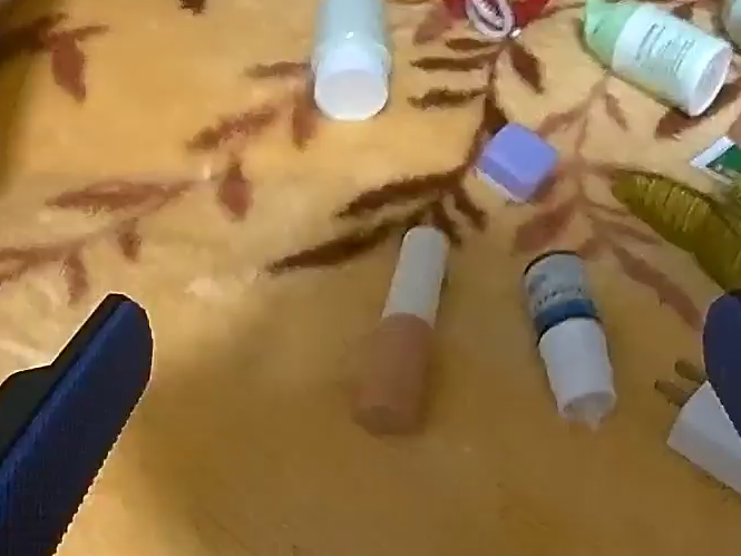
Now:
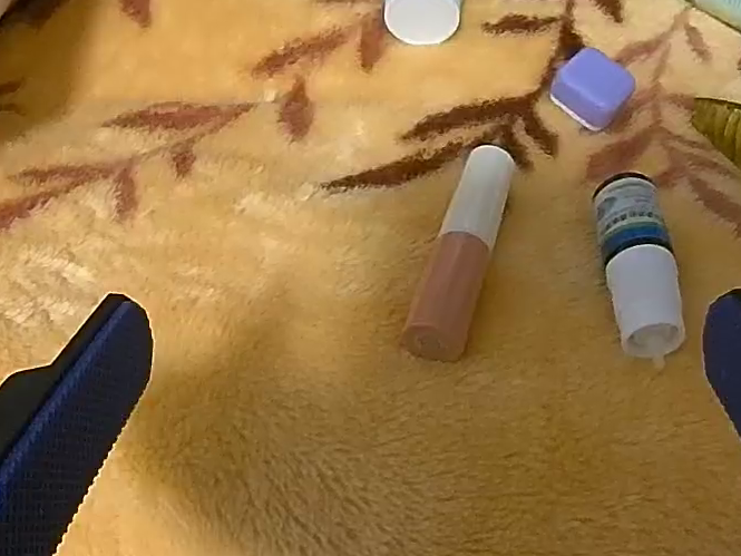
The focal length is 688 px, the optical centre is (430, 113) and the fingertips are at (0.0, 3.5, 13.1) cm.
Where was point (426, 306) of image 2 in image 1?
[378, 387]
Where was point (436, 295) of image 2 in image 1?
[386, 376]
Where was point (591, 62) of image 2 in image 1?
[515, 137]
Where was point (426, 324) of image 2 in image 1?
[379, 404]
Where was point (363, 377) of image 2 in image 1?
[324, 455]
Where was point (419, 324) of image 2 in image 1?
[373, 404]
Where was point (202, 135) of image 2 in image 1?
[144, 214]
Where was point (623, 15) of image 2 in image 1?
[543, 85]
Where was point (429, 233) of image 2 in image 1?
[373, 313]
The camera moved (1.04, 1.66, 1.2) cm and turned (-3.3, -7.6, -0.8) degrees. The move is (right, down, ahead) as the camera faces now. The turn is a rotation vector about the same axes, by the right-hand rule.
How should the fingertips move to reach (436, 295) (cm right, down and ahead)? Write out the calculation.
Match in image 1: (386, 376)
Lens distortion: too large to triangulate
Estimated depth ≈ 19.0 cm
Right of the camera ≈ 0.2 cm
Down from the camera ≈ 5.2 cm
Offset = (right, down, depth) - fingertips = (0.2, 5.2, 19.0) - (0.0, 3.5, 13.1) = (0.2, 1.7, 5.9) cm
Between the fingers? no
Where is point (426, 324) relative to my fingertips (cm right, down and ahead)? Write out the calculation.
Match in image 1: (379, 404)
Lens distortion: too large to triangulate
Estimated depth ≈ 18.2 cm
Right of the camera ≈ -0.1 cm
Down from the camera ≈ 5.8 cm
Offset = (right, down, depth) - fingertips = (-0.1, 5.8, 18.2) - (0.0, 3.5, 13.1) = (-0.1, 2.3, 5.1) cm
Between the fingers? no
